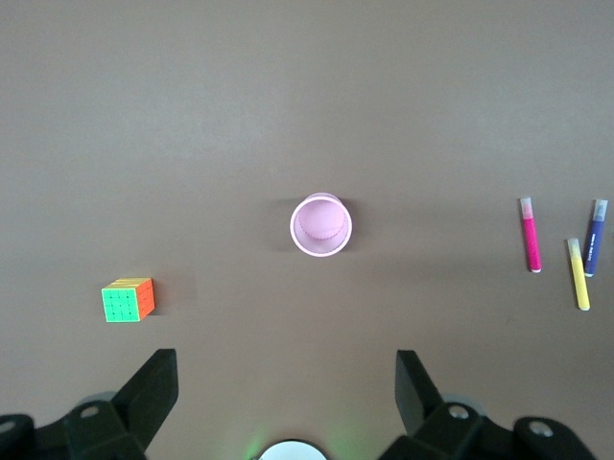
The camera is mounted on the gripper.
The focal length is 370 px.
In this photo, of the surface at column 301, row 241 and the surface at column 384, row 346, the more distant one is the surface at column 384, row 346.
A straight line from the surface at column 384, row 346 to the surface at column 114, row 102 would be 25.0 inches long.
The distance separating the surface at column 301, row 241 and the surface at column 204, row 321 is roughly 10.4 inches.
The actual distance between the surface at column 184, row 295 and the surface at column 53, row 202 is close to 11.2 inches.
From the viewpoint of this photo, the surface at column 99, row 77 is 24.1 inches away.
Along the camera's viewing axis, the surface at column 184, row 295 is 26.7 inches out.
